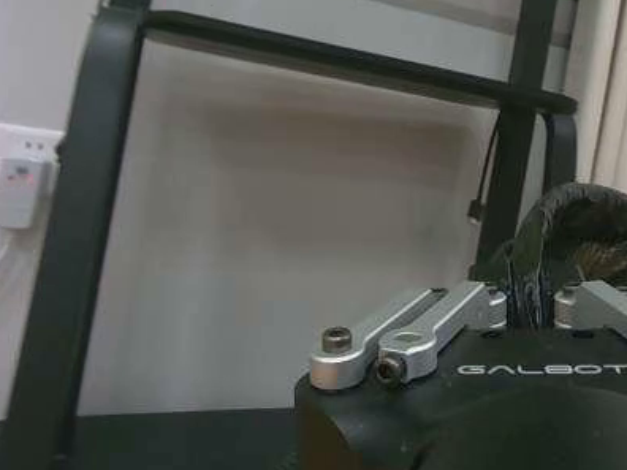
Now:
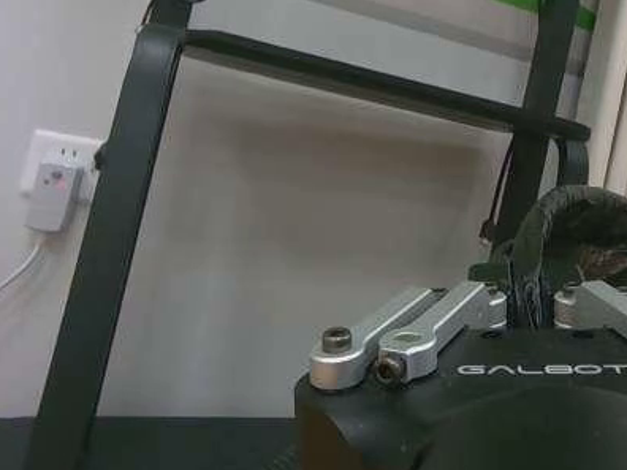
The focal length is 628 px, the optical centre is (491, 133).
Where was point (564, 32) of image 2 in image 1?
[548, 2]
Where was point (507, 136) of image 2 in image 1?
[493, 113]
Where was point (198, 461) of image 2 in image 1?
[185, 458]
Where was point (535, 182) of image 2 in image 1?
[523, 159]
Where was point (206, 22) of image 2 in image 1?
[166, 3]
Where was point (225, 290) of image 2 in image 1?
[207, 281]
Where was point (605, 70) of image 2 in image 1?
[592, 40]
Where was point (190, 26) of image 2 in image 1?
[152, 7]
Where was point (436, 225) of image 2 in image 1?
[423, 206]
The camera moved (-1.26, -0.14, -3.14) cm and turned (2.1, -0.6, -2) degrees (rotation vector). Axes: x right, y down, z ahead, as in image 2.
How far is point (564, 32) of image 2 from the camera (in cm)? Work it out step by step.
Match in image 1: (548, 2)
Lens distortion: small
With the camera's turn undone = (548, 2) rotated by (-2.1, 0.6, 2) degrees = (558, 28)
Disparity in x = 558 - 564 = -6 px, too small to triangulate
Depth by eye ~ 96.0 cm
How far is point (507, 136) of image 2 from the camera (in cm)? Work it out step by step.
Match in image 1: (493, 113)
Lens distortion: small
With the camera's turn undone = (493, 113) rotated by (-2.1, 0.6, 2) degrees = (500, 136)
Disparity in x = 500 - 507 = -7 px, too small to triangulate
Depth by eye ~ 106.9 cm
